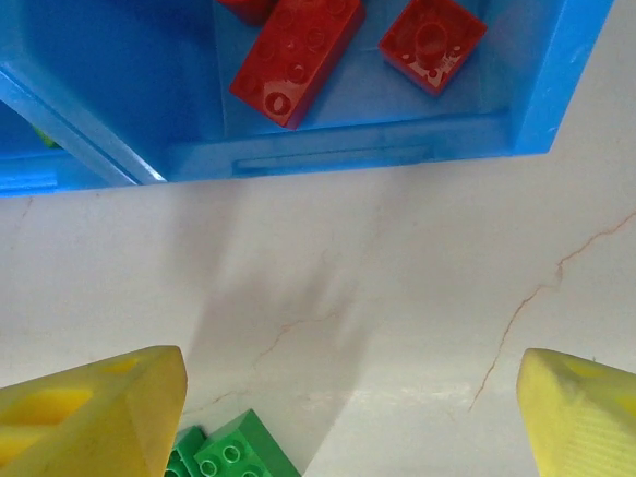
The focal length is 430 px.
<question>Between the studs-up green brick at x=241, y=450 and the red lego at x=430, y=40, which would max() with key set to pixel x return, the red lego at x=430, y=40 or the studs-up green brick at x=241, y=450?</question>
<answer>the red lego</answer>
<question>If the red lego at x=430, y=40 and the studs-up green brick at x=241, y=450 exchange spots in this image, where does the red lego at x=430, y=40 sit relative to the studs-up green brick at x=241, y=450, left or right?</question>
<answer>left</answer>
